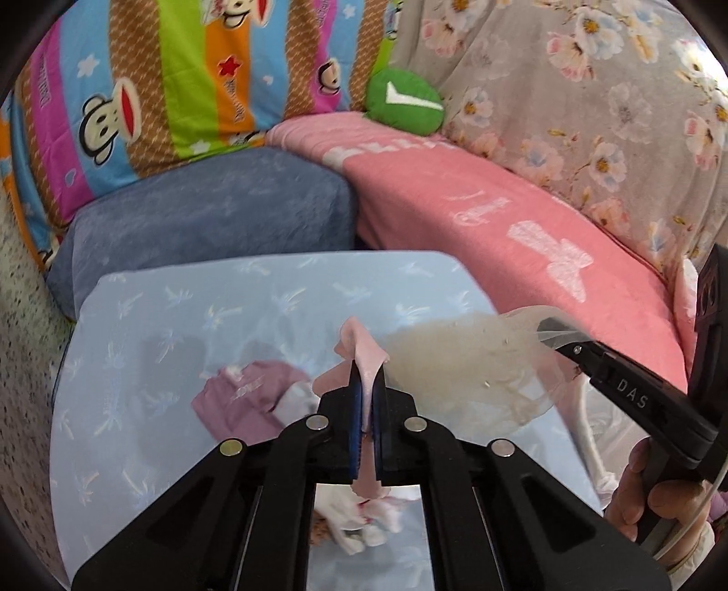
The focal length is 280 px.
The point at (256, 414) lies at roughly 7.6 inches from the camera.
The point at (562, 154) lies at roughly 29.6 inches from the camera.
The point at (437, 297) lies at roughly 16.4 inches from the camera.
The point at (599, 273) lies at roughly 20.7 inches from the camera.
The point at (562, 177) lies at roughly 31.7 inches from the camera.
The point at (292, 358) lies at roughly 11.8 inches from the camera.
